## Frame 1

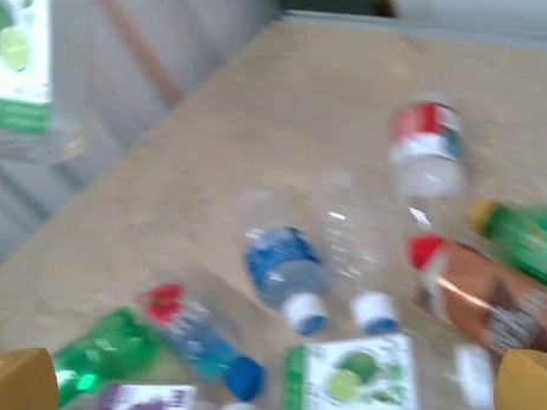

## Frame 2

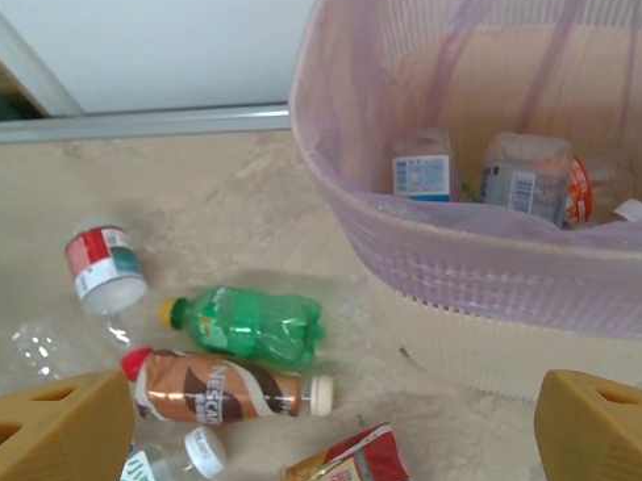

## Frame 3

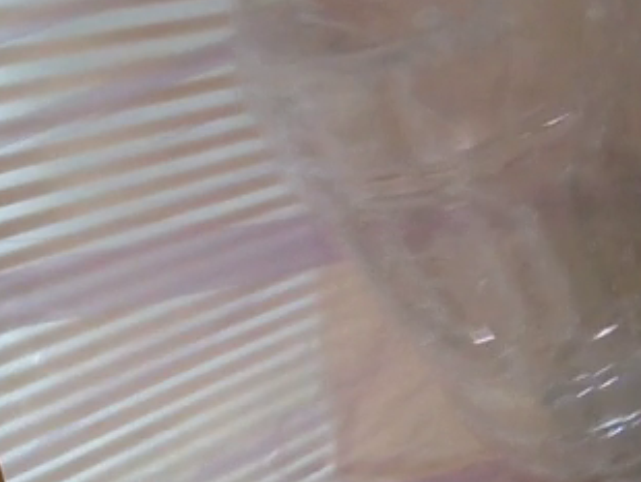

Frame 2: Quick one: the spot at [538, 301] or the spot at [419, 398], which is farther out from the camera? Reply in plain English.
The spot at [419, 398].
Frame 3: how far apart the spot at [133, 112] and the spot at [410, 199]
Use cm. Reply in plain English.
Looks like 7.8 cm.
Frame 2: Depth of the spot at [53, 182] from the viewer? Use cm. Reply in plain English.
Somewhere near 67.2 cm.
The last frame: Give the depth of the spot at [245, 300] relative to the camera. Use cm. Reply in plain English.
It's roughly 16.9 cm from the lens.
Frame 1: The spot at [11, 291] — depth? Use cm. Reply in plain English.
Somewhere near 63.6 cm.
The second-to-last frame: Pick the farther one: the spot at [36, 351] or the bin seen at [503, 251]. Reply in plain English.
I think the spot at [36, 351].
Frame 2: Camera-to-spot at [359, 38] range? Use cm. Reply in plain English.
Looks like 29.7 cm.
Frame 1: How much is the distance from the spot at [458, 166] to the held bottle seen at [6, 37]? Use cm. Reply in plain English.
It's about 35.2 cm.
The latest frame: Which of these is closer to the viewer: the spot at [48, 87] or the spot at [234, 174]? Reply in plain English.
It's the spot at [48, 87].
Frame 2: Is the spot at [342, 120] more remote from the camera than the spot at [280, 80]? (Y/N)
N
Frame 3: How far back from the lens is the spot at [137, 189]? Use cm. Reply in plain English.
Close to 14.5 cm.
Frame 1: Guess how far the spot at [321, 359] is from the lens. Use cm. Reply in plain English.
Maybe 34.7 cm.
